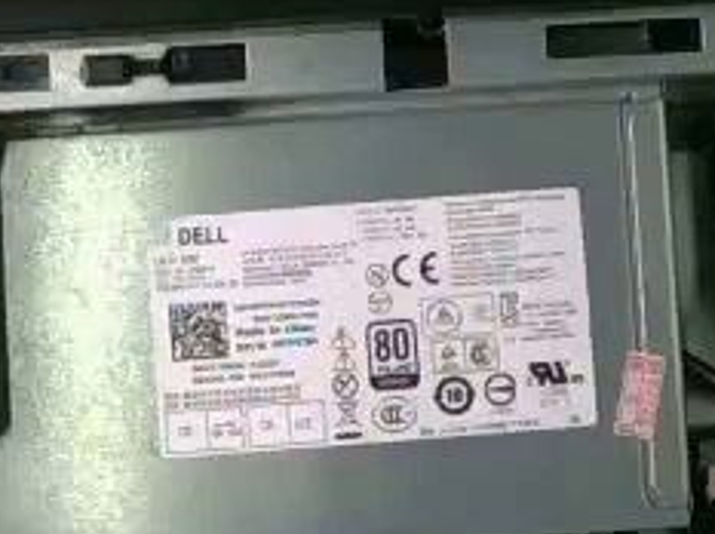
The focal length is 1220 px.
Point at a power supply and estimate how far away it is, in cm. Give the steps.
Pixel: (329, 320)
Edge pixels: (6, 346), (674, 305)
Size in pixels = √((674 − 6)² + (346 − 305)²) = 669 px
Actual size ≈ 11.8 cm
Distance = focal length × actual size / size in pixels = 1220 × 11.8 / 669 = 21.5 cm
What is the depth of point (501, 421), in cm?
21.5
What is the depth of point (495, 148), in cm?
21.6
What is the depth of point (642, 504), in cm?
21.5
